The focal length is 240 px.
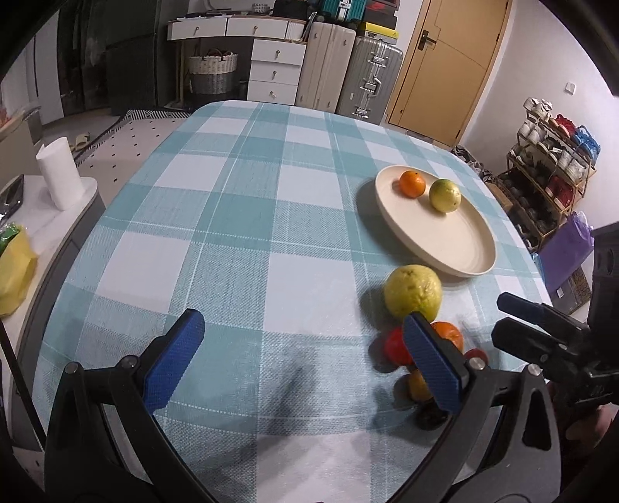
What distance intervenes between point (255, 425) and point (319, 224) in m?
0.193

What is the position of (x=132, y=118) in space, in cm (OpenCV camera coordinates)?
(-128.1, -92.9, 126.0)

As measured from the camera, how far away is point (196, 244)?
200 millimetres

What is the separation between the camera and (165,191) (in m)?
0.235

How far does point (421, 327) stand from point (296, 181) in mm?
234

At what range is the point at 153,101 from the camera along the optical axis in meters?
1.299

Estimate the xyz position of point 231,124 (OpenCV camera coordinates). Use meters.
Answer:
(-0.126, -0.207, 0.370)

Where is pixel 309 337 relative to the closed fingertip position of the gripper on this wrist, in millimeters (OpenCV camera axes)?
(5, 36, 36)

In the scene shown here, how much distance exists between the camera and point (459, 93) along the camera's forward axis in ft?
5.347

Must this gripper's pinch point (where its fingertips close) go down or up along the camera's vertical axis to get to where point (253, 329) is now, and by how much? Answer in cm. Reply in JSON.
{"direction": "down", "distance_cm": 2.9}

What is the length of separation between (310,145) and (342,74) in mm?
1365

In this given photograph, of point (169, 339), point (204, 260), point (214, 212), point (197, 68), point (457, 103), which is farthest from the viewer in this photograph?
point (457, 103)

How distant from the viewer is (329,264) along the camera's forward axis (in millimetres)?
214

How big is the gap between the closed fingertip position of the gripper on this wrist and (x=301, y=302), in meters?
0.056

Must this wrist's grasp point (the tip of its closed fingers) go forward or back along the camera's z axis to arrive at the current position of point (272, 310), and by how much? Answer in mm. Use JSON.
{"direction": "forward", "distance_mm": 45}

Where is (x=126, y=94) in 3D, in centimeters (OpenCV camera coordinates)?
(-139.0, -115.9, 119.9)

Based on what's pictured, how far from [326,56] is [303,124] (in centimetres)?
125.6

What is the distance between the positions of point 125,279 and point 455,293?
0.327 m

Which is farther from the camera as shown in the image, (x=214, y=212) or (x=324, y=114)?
(x=324, y=114)

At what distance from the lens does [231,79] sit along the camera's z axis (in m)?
1.358

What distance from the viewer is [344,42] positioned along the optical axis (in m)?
1.109

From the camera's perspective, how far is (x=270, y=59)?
121.3cm

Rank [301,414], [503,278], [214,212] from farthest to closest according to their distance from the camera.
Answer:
[503,278] > [214,212] > [301,414]

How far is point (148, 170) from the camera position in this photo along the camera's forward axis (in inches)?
10.01

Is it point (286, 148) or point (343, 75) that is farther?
point (343, 75)

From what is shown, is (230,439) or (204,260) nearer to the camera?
(230,439)

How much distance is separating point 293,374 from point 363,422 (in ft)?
0.208
